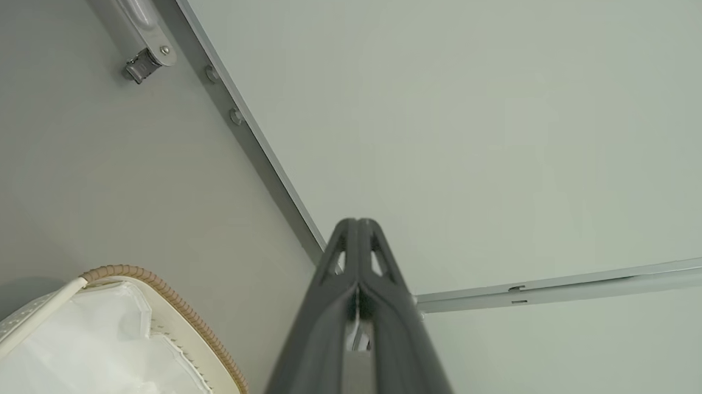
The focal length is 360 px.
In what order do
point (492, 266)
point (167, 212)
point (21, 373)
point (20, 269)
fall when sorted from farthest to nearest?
1. point (492, 266)
2. point (167, 212)
3. point (20, 269)
4. point (21, 373)

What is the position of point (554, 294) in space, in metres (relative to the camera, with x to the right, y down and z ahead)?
(0.474, 0.229, 0.831)

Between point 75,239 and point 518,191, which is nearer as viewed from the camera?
point 75,239

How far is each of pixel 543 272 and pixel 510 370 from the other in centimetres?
40.6

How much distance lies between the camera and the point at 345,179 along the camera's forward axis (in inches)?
29.79

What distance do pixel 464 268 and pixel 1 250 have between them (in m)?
0.800

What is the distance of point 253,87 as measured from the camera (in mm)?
683

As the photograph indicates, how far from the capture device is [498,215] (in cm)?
73.4

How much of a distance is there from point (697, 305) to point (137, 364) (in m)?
1.076

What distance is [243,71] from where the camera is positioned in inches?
26.28

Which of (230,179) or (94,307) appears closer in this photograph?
(94,307)

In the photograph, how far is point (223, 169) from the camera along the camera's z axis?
0.726 meters

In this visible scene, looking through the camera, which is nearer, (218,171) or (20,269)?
(20,269)

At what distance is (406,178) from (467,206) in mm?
137

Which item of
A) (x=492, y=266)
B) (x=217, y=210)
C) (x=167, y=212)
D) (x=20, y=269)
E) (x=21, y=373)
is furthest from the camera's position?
(x=492, y=266)

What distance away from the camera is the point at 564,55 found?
1.780 feet

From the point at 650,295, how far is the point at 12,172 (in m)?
1.144

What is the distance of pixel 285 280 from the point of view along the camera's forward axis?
82.6 centimetres

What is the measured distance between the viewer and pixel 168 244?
57.2 cm

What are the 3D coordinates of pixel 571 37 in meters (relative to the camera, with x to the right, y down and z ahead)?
(0.320, -0.232, 0.526)

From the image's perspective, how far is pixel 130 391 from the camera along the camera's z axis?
1.371ft

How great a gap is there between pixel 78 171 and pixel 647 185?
89.8 cm

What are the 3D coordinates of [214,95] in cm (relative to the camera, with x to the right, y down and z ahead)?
(-28.3, -21.2, 75.3)
